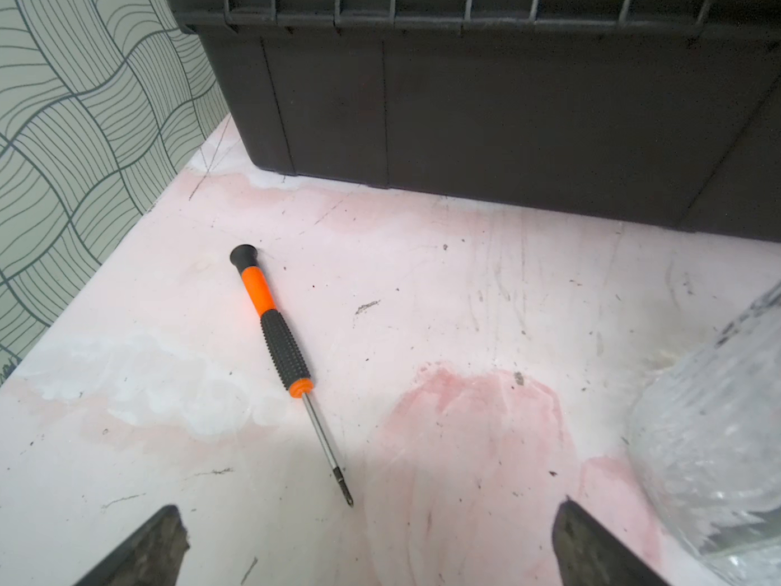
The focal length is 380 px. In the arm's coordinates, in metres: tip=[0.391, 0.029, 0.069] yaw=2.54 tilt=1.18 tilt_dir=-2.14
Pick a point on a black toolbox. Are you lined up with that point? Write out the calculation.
Black toolbox: pixel (691, 107)
Spot straight below the gripper: (380, 565)
Offset right in the picture ≈ 0.143 m
Offset up in the picture ≈ 0.147 m
Picture right, in the arm's axes = (cos(yaw), sin(yaw)) = (cos(2.54), sin(2.54)) = (-0.824, 0.566)
Picture up, in the arm's axes = (-sin(yaw), cos(yaw)) = (-0.566, -0.824)
Move = offset right × picture right + offset up × picture up = 0.143 × (-0.824, 0.566) + 0.147 × (-0.566, -0.824) = (-0.201, -0.040) m
Goal = tip + move = (0.391, 0.029) + (-0.201, -0.040) = (0.190, -0.011) m
Length of the move = √((-0.201)² + (-0.040)²) = 0.205 m
Lined up (within 0.02 m)? 0.205 ≥ 0.02, so no
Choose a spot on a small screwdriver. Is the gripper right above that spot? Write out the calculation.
Small screwdriver: pixel (284, 350)
Spot straight below the gripper: (380, 565)
Offset right in the picture ≈ -0.044 m
Offset up in the picture ≈ 0.080 m
Picture right, in the arm's axes = (cos(yaw), sin(yaw)) = (cos(2.54), sin(2.54)) = (-0.824, 0.566)
Picture up, in the arm's axes = (-sin(yaw), cos(yaw)) = (-0.566, -0.824)
Move = offset right × picture right + offset up × picture up = -0.044 × (-0.824, 0.566) + 0.080 × (-0.566, -0.824) = (-0.009, -0.091) m
Goal = tip + move = (0.391, 0.029) + (-0.009, -0.091) = (0.382, -0.062) m
Length of the move = √((-0.009)² + (-0.091)²) = 0.091 m
Lined up (within 0.02 m)? 0.091 ≥ 0.02, so no
